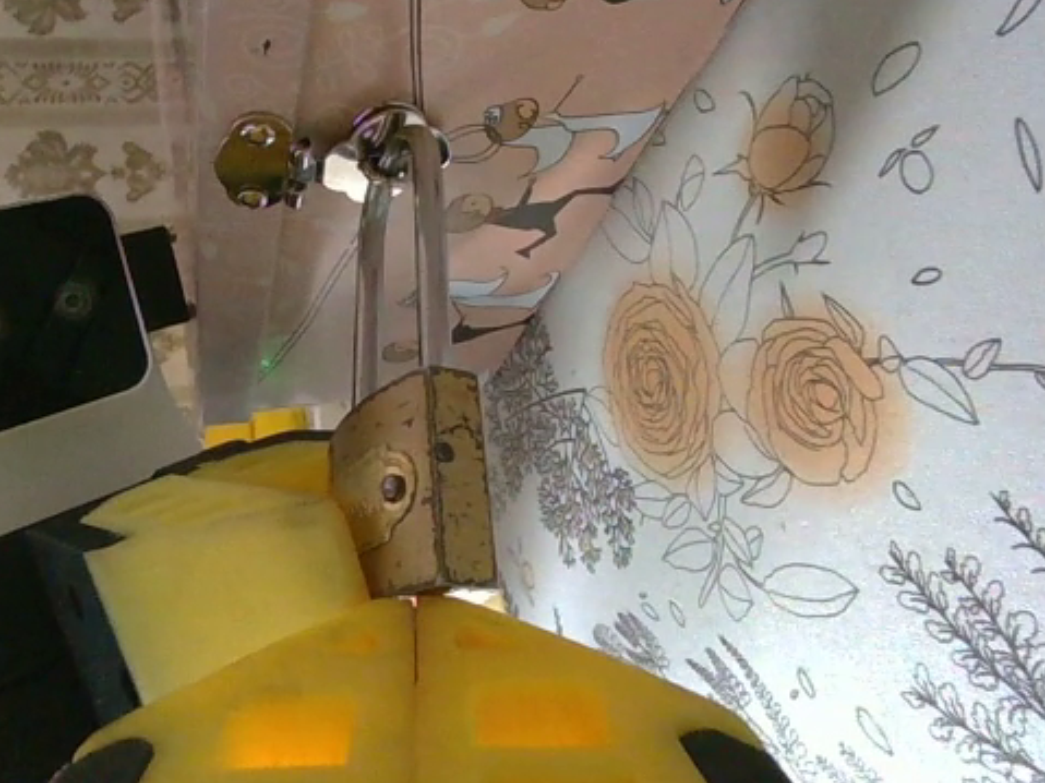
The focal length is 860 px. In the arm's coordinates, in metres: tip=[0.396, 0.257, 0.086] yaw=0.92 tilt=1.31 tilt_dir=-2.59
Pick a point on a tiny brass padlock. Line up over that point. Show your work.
Tiny brass padlock: pixel (415, 480)
Going straight down, the gripper lands at: (921, 561)
Offset right in the picture ~ -0.004 m
Offset up in the picture ~ 0.017 m
Picture right, in the arm's axes = (cos(yaw), sin(yaw)) = (cos(0.92), sin(0.92)) = (0.606, 0.796)
Picture up, in the arm's axes = (-sin(yaw), cos(yaw)) = (-0.796, 0.606)
Move = offset right * picture right + offset up * picture up = -0.004 * (0.606, 0.796) + 0.017 * (-0.796, 0.606) = (-0.016, 0.007) m
Target = tip + move = (0.396, 0.257) + (-0.016, 0.007) = (0.380, 0.264) m
Distance to move = sqrt((-0.016)**2 + 0.007**2) = 0.017 m
Lined up already (within 0.02 m)? 0.017 < 0.02, so yes
